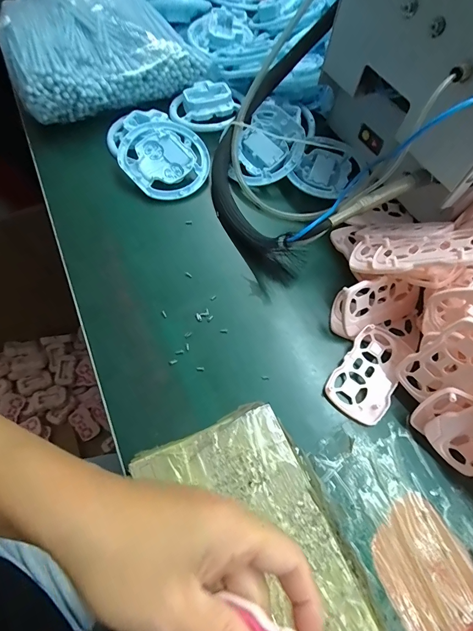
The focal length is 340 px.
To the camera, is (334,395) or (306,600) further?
(334,395)

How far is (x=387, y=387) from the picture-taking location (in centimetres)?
31.3

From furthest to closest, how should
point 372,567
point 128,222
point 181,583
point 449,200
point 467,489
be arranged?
point 128,222, point 449,200, point 467,489, point 372,567, point 181,583

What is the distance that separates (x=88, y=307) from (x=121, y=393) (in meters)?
0.105

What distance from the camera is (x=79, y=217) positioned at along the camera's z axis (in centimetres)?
40.6

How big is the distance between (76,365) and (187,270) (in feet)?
2.537

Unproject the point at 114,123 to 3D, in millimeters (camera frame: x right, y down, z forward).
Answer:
(-160, -252, 454)

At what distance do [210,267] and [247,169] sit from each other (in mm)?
152

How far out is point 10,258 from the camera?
2.742ft

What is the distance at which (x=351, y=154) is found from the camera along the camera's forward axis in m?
0.445

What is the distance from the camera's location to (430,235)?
317 millimetres

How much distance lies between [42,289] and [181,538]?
97.3 centimetres

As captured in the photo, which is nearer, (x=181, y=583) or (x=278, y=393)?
(x=181, y=583)

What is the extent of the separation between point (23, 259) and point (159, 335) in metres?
0.712

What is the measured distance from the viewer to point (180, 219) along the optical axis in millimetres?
393

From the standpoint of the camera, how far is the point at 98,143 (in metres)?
0.432

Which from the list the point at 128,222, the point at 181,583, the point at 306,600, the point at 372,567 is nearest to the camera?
the point at 181,583

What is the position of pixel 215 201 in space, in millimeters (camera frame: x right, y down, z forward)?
(-25, -137, 414)

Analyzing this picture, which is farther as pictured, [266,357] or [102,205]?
[102,205]

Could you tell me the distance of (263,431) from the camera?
272 mm

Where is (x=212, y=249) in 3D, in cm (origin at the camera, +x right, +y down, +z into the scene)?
(-2.6, -7.2, 37.3)

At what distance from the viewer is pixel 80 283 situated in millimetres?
371

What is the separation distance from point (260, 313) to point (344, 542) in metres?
0.202
